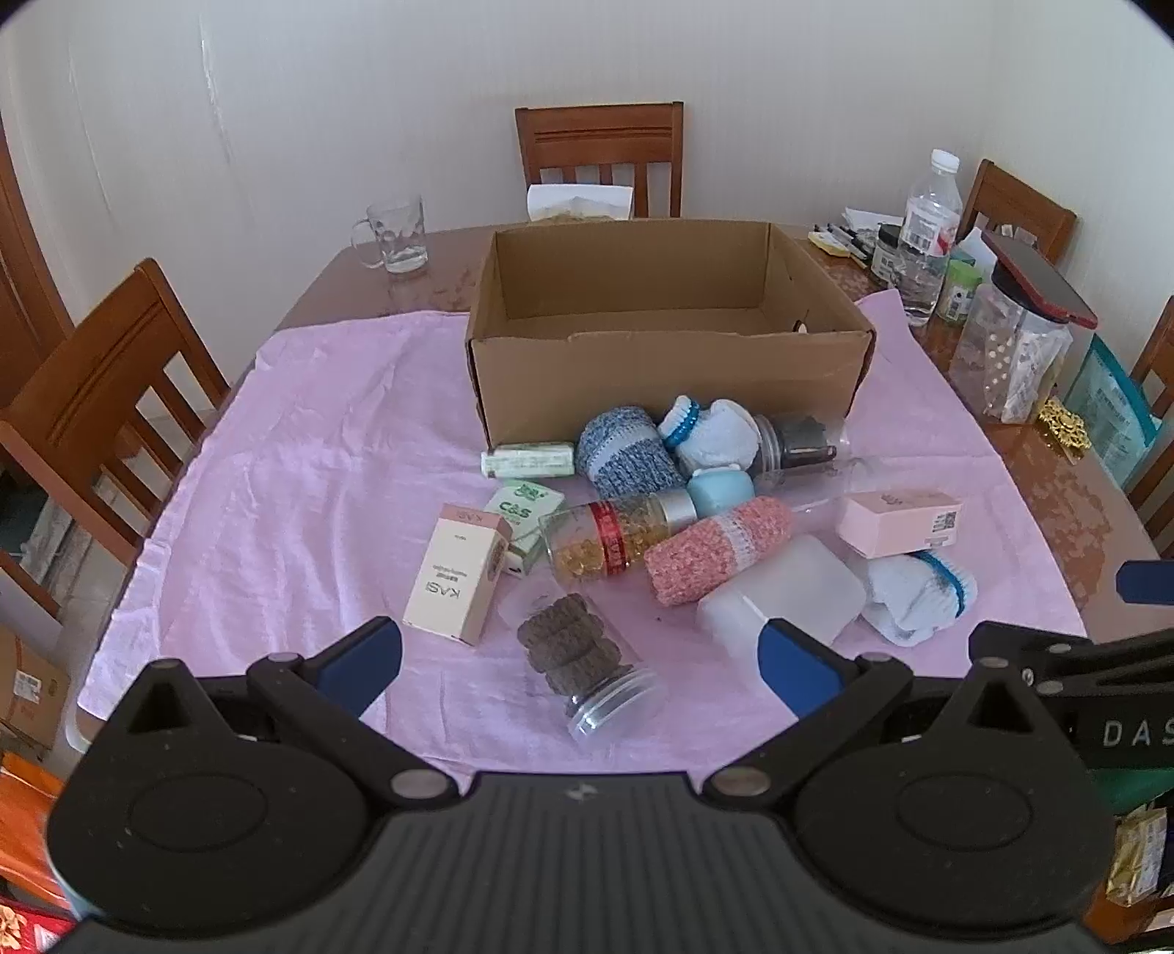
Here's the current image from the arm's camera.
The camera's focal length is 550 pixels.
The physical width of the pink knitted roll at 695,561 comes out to 3.5cm.
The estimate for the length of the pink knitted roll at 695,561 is 8.6cm.
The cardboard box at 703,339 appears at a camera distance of 34.3cm.
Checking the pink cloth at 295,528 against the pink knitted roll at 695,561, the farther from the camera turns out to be the pink cloth.
